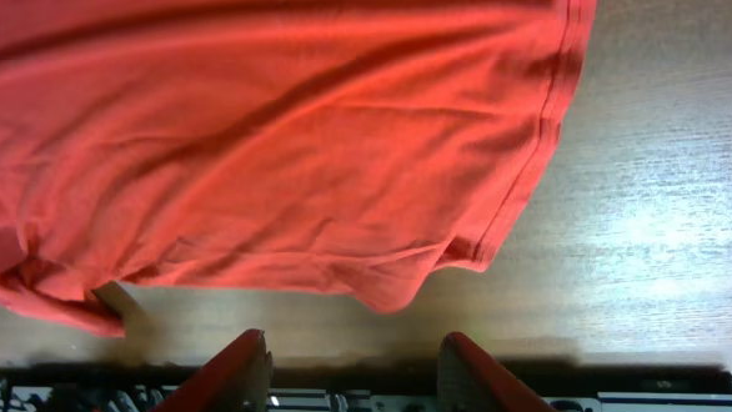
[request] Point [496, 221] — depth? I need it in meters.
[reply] Its depth is about 0.309 m.
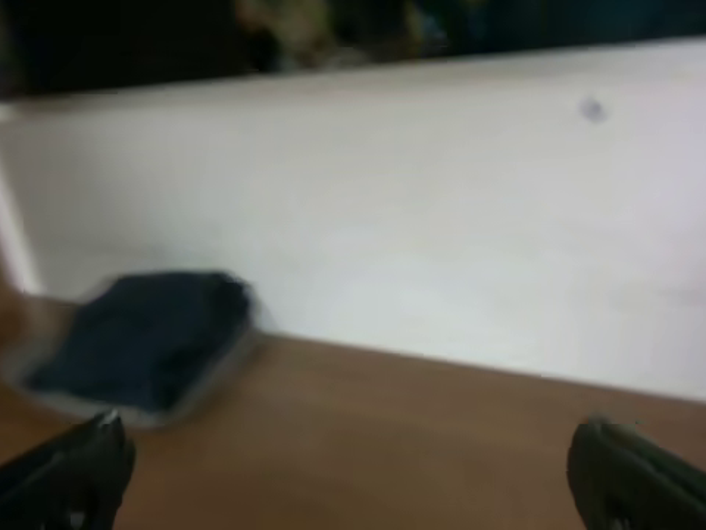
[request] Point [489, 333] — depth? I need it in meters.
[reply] Its depth is about 0.637 m.
